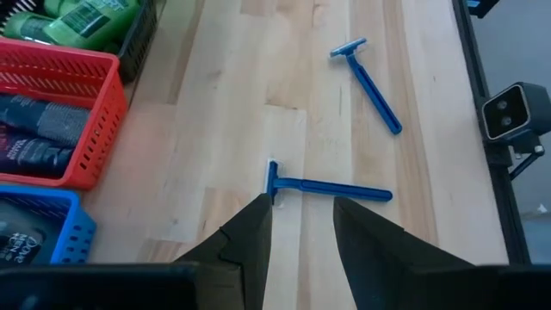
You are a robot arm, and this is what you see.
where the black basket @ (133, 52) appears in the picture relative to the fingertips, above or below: above
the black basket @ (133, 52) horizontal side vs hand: left
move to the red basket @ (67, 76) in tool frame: left 19.6 cm, then up 4.0 cm, then forward 15.6 cm
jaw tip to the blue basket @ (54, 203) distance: 18.3 cm
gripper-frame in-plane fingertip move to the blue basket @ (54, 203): left 16.4 cm, then down 3.9 cm
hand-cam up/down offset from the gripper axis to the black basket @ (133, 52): up 5.9 cm
